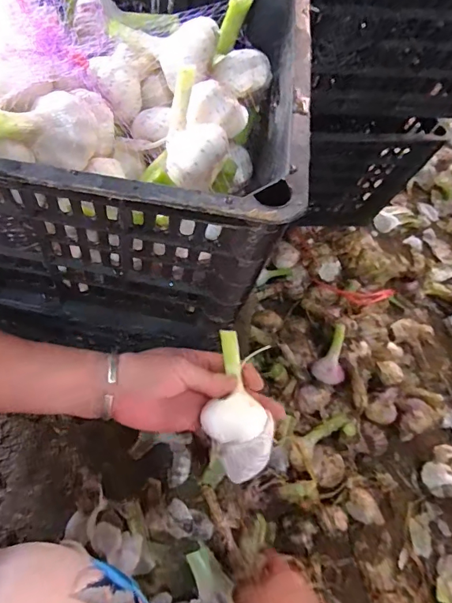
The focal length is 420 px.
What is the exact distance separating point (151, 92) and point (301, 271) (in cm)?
51.3

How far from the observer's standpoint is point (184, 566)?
0.55 meters

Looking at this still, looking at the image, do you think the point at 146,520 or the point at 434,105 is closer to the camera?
the point at 146,520

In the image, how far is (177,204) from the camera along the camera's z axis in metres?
0.24

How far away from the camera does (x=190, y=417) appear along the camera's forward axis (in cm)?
38.4

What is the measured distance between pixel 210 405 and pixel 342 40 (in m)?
0.44

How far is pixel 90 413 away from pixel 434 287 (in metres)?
0.76

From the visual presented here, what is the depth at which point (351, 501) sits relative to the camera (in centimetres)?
68.4

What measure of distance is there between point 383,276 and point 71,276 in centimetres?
61.2

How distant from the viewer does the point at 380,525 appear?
2.282ft

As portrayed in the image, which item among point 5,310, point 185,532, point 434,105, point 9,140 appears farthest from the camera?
point 434,105

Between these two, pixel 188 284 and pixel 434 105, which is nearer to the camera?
pixel 188 284

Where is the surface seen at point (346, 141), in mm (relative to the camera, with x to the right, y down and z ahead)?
(162, -244, 663)

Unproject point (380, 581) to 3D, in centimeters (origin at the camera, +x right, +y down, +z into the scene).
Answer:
(18.4, 36.9, 67.1)

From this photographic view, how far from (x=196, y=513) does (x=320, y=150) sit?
0.55m

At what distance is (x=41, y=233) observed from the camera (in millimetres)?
313

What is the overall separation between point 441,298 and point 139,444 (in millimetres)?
646

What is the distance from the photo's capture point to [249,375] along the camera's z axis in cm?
37.9

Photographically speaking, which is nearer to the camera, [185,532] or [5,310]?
[5,310]

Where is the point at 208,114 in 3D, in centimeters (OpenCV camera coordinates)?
(-1.8, -14.3, 30.9)

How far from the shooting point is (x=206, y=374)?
35.8cm

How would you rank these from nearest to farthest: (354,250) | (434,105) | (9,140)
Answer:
(9,140) < (434,105) < (354,250)

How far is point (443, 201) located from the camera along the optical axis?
3.410ft
